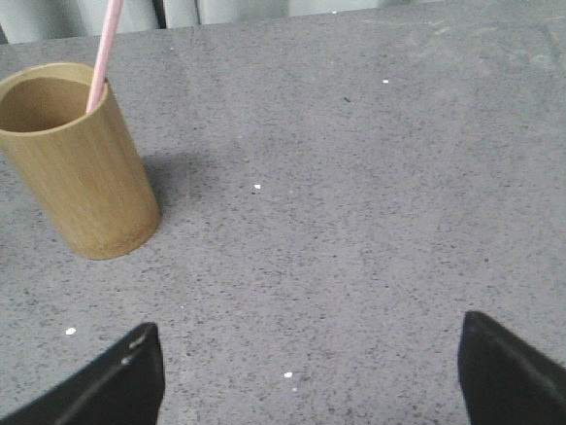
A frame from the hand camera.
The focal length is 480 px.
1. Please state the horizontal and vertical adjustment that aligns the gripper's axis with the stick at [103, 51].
Move the gripper 5.3 inches to the left and 2.6 inches up.
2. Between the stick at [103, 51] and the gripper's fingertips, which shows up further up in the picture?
The stick at [103, 51] is further up in the picture.
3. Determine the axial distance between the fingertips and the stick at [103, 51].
8.8 inches.
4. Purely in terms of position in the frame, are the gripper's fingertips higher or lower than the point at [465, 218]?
The gripper's fingertips are lower in the frame.
